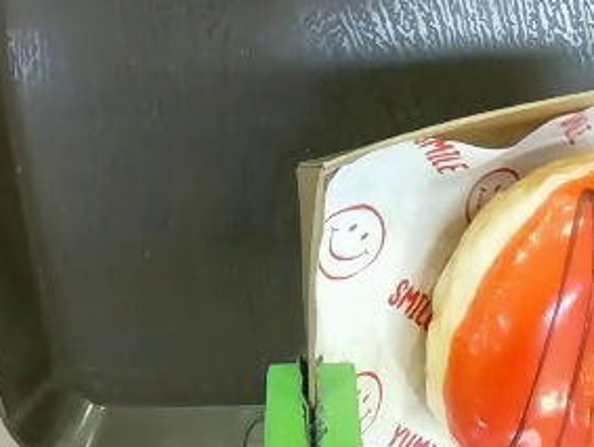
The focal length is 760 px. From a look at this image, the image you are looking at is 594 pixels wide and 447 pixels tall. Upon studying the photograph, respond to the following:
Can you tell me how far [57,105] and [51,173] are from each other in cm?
2.7

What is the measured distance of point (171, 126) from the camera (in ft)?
0.924

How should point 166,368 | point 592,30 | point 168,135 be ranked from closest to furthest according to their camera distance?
point 592,30 → point 168,135 → point 166,368

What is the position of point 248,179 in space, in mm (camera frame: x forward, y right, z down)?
(285, -18, -16)

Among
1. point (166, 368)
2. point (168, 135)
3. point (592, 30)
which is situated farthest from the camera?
point (166, 368)

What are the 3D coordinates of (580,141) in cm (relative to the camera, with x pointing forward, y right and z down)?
(16.8, 6.6, -1.9)

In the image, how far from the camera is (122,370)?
0.315 m

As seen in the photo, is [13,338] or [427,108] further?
[13,338]

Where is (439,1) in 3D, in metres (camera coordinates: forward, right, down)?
(0.259, 0.051, -0.079)

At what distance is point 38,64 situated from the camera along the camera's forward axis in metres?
0.278

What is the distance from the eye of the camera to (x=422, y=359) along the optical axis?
16.7 cm

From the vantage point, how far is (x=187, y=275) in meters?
0.299

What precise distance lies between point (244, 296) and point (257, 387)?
0.041m

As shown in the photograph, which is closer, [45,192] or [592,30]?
[592,30]

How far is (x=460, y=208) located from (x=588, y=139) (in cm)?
3.9

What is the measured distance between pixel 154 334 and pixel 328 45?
137 millimetres

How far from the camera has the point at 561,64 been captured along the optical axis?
262 millimetres

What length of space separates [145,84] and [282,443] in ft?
0.613

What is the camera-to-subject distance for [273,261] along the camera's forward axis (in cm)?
29.4

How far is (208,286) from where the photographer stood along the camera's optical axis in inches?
11.79

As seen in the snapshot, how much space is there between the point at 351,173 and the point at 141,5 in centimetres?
15.7

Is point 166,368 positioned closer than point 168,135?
No

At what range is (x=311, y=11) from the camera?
0.868ft
